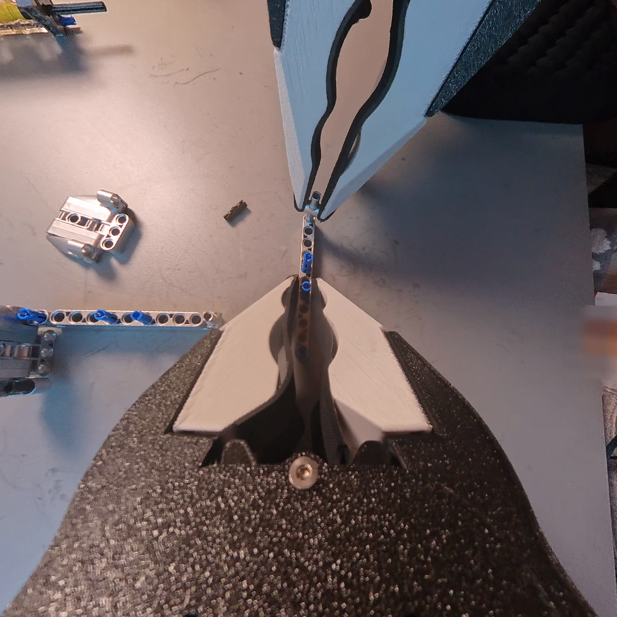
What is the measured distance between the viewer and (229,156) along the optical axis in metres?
0.17

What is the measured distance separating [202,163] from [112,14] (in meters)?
0.15

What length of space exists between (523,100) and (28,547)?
1.260 feet

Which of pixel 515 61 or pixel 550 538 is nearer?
pixel 550 538

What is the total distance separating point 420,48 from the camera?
9.0cm

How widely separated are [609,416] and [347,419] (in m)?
0.19

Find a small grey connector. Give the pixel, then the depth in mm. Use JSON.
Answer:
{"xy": [314, 204], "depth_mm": 143}

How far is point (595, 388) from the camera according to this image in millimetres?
152

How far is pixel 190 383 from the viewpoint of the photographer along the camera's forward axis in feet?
0.25

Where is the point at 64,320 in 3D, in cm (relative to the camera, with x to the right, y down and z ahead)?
(-11.7, 0.6, 12.4)

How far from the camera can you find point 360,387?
75 mm

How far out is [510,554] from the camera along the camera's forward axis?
0.138 ft

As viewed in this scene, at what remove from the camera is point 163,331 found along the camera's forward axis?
0.466ft

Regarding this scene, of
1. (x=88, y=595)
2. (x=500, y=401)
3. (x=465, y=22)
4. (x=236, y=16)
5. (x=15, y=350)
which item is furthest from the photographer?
(x=236, y=16)

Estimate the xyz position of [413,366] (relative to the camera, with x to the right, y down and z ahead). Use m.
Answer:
(0.033, 0.018, 0.082)

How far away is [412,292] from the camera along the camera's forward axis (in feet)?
0.52

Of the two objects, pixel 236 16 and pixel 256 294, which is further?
pixel 236 16

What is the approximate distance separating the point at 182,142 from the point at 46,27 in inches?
4.76

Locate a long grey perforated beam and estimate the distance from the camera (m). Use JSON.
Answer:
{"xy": [308, 243], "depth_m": 0.157}
